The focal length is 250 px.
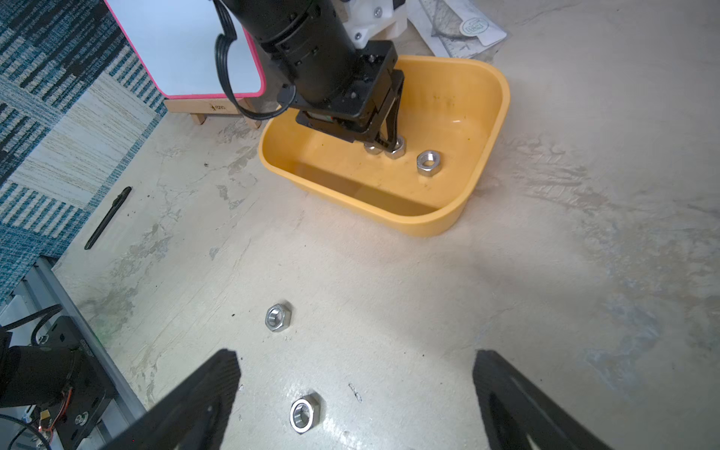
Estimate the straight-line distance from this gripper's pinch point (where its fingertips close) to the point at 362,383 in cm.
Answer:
15.6

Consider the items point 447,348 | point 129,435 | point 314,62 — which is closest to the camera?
point 129,435

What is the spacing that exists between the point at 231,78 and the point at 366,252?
1.031ft

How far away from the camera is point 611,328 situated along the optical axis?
184mm

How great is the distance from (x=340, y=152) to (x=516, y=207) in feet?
0.69

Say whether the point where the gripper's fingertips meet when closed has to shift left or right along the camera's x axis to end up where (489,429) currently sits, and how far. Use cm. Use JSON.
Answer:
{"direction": "right", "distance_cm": 4.5}

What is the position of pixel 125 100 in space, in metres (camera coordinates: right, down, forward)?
(-0.510, -0.253, 0.559)

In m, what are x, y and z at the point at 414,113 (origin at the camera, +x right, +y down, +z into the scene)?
(0.073, -0.128, 0.317)

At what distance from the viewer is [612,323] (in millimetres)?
185

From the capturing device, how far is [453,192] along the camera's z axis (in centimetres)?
26.2

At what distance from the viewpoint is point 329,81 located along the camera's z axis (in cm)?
20.4

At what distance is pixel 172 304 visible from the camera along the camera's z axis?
0.34 metres

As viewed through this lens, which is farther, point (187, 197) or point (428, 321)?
point (187, 197)

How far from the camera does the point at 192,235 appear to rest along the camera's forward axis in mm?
385

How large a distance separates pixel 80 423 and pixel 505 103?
0.56 m

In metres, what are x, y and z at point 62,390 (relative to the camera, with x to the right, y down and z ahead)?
(-0.373, 0.199, 0.321)

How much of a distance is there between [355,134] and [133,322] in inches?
15.61

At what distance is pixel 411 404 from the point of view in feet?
0.68

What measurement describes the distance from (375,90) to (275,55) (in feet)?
0.26

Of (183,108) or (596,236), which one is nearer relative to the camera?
(596,236)

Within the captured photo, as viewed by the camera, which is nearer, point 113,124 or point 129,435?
point 129,435

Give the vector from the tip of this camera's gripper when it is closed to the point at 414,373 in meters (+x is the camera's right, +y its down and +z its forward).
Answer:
(0.050, 0.069, 0.121)

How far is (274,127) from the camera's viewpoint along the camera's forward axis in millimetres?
315

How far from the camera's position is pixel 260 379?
26.1 centimetres

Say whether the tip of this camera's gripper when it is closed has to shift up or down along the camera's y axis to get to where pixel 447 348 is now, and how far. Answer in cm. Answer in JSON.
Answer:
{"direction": "down", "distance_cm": 4.9}

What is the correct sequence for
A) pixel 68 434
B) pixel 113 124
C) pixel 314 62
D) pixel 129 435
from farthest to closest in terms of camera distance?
pixel 113 124, pixel 68 434, pixel 314 62, pixel 129 435

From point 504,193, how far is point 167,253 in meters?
0.46
